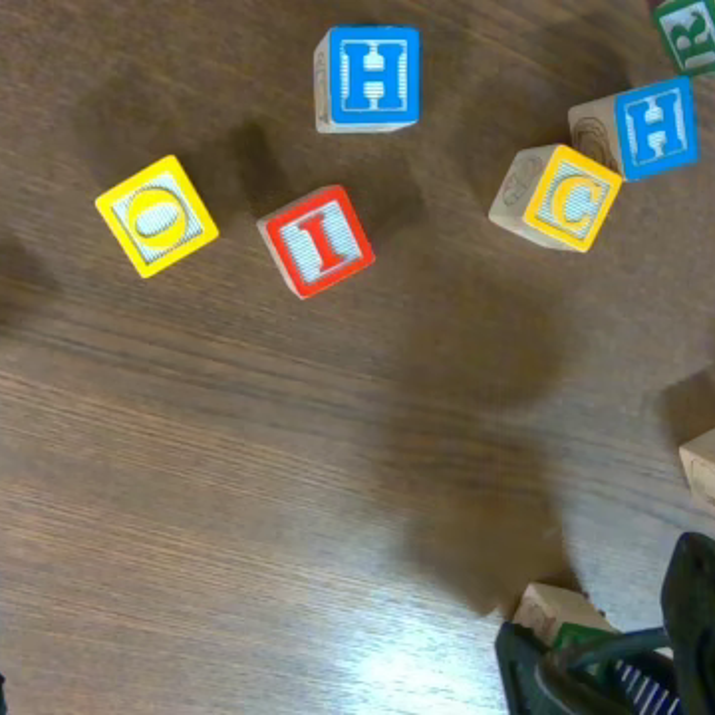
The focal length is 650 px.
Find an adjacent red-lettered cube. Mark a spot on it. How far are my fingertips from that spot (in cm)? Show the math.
Where the fingertips would meet: at (301, 587), depth ≈ 9.5 cm
Adjacent red-lettered cube: at (314, 235), depth ≈ 22.0 cm
Ahead = object depth − fingertip depth = 22.0 − 9.5 = 12.5 cm
Right of the fingertips ≈ 0.3 cm
Down from the fingertips ≈ -7.6 cm
Distance = √(ahead² + right² + down²) = √(12.5² + 0.3² + (-7.6)²) = 14.6 cm
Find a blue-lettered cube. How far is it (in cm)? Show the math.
Pixel: (368, 60)
Edge pixels: (314, 79), (420, 79)
Size in pixels = 420 − 314 = 106 px
Physical size ≈ 3.5 cm
Depth = focal length × physical size ÷ size in pixels = 650 × 3.5 ÷ 106 = 21.5 cm
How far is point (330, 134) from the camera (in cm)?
24.4
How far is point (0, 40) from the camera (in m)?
0.221
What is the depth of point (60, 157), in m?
0.232
